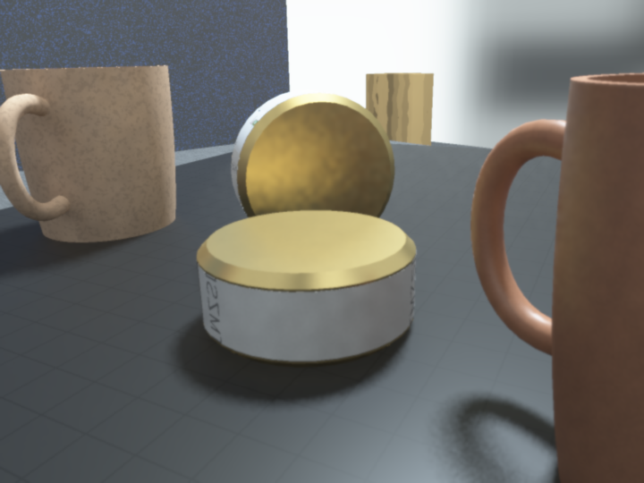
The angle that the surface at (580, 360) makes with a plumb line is 5°.
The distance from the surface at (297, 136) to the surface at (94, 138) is 0.12 metres.
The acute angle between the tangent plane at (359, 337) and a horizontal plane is 90°.
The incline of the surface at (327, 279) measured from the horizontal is 45°.
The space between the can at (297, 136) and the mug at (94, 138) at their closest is 0.06 metres.
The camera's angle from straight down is 71°.
